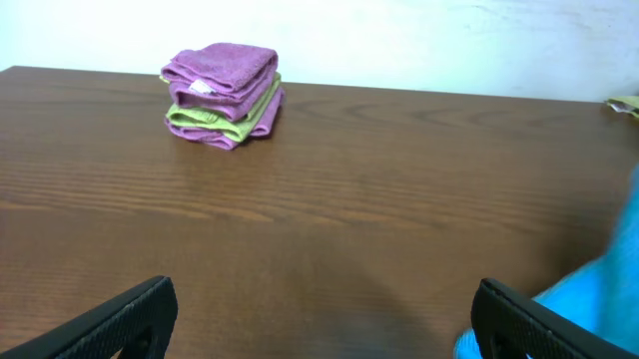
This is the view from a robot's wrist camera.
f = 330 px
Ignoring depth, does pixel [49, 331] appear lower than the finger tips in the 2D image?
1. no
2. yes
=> 2
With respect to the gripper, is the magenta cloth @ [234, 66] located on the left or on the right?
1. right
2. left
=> 2
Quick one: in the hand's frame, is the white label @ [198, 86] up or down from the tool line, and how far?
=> 0.8cm up.
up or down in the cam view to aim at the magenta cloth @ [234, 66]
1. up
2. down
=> 1
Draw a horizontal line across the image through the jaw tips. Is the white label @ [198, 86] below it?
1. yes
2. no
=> 2
